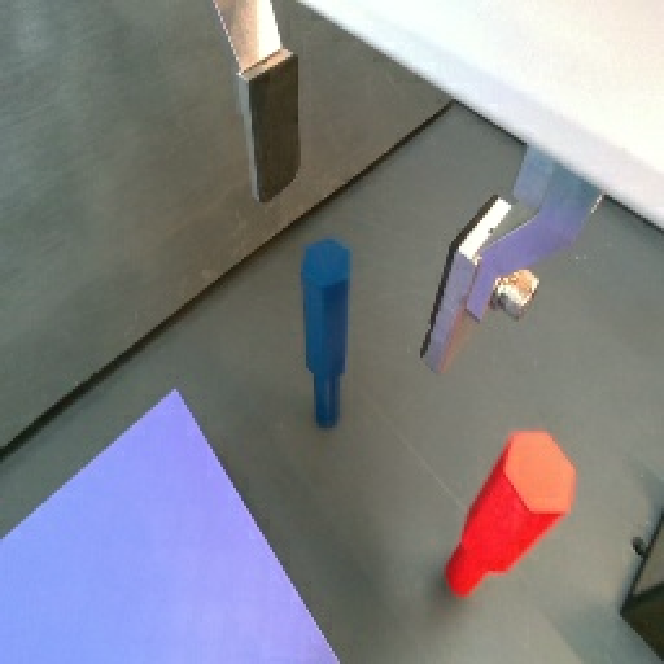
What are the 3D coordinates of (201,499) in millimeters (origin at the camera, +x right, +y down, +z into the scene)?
(-52, 52, 172)

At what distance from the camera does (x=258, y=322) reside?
11.28 inches

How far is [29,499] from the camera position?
0.228 m

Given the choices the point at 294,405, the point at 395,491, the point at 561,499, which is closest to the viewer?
the point at 561,499

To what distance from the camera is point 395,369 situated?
0.875 ft

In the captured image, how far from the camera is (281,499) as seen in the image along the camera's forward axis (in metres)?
0.227

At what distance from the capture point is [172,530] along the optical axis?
16.6cm

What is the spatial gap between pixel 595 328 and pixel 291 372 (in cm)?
21.2

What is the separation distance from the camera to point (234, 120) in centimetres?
29.6

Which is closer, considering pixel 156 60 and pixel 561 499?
pixel 561 499

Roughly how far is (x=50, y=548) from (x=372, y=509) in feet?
0.494

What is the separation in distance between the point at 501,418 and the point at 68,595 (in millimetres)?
231

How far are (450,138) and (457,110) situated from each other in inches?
1.61

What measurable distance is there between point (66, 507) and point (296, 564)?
109mm

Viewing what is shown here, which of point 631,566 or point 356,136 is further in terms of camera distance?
point 356,136

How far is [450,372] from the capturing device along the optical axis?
0.266m

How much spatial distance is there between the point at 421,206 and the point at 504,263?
25.0cm

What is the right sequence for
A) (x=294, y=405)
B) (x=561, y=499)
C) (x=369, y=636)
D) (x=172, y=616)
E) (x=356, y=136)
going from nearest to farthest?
(x=561, y=499) < (x=172, y=616) < (x=369, y=636) < (x=294, y=405) < (x=356, y=136)

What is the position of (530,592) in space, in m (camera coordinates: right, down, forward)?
(0.104, 0.098, 0.203)

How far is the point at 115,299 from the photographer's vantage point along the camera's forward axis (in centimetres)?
26.1

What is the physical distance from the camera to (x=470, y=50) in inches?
2.70

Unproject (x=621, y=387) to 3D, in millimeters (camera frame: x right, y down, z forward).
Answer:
(191, 26, 258)

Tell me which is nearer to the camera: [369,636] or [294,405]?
[369,636]
